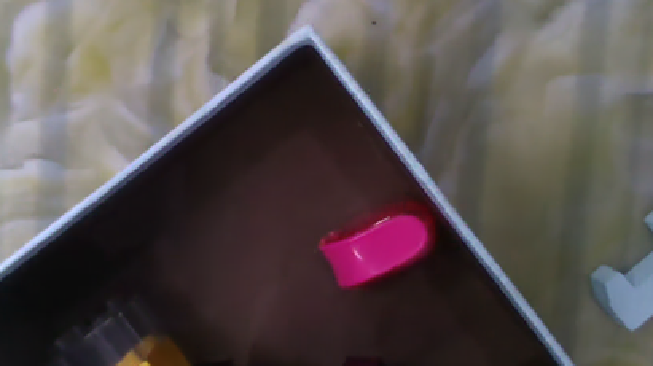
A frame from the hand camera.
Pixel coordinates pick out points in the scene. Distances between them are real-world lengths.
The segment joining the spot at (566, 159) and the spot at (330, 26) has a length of 10.1 cm.
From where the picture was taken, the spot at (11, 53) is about 26.7 cm away.
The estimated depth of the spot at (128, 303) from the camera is 26.9 cm.
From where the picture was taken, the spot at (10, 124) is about 26.9 cm away.
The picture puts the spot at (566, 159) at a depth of 27.4 cm.
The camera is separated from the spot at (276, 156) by 27.0 cm.
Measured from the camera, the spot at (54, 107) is 26.9 cm away.
